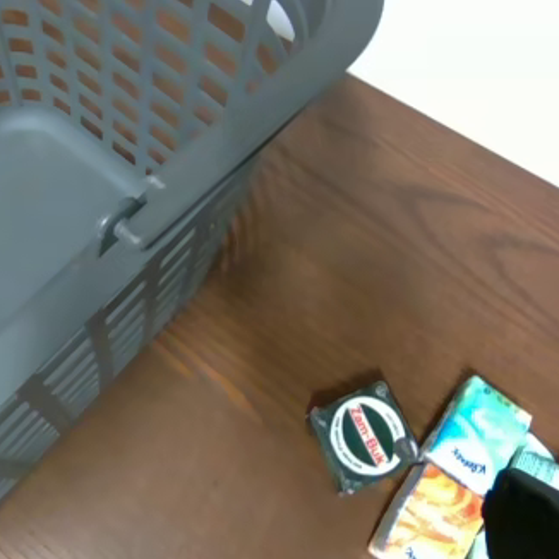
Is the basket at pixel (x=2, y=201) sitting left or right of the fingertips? left
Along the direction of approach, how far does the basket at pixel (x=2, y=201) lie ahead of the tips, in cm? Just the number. 36.4
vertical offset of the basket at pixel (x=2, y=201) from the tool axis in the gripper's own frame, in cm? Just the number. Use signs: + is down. 4.8
